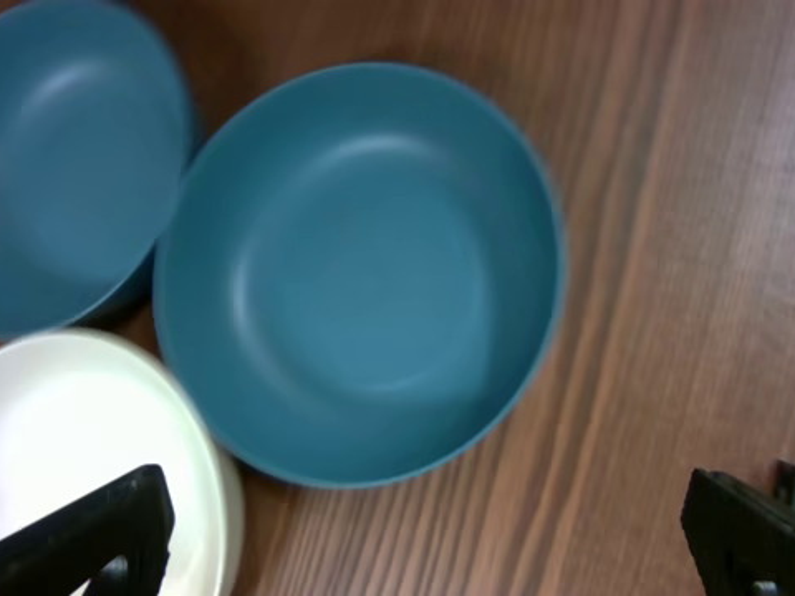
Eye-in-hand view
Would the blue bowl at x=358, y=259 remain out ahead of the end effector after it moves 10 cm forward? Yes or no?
Yes
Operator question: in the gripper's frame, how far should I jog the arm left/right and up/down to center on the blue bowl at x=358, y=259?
It's 4.6 cm to the left and 3.3 cm down.
